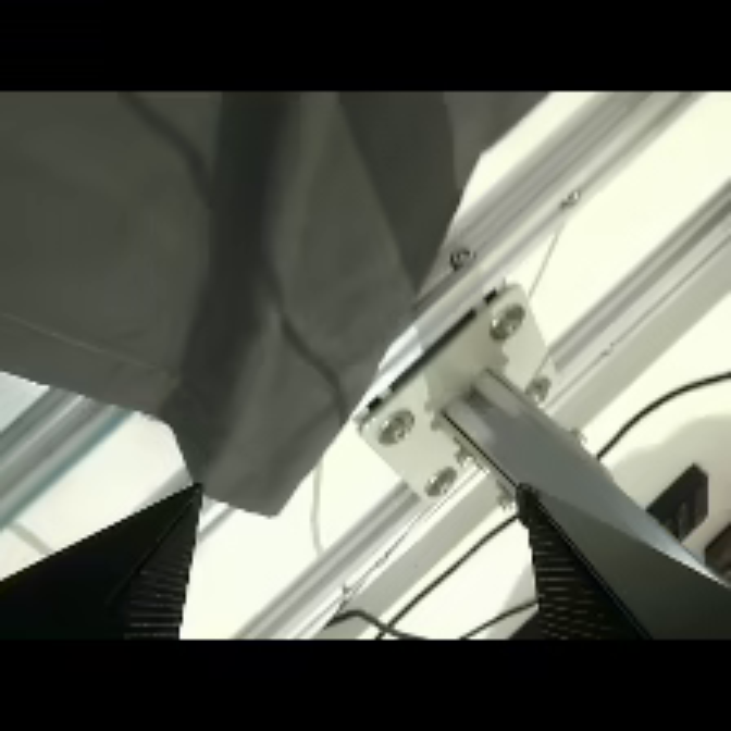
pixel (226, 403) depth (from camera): 29.2 cm
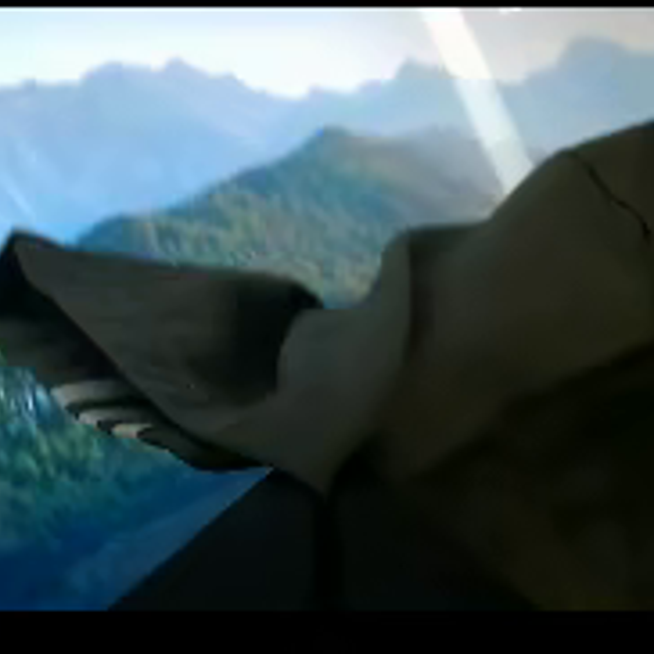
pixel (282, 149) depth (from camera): 44.6 cm
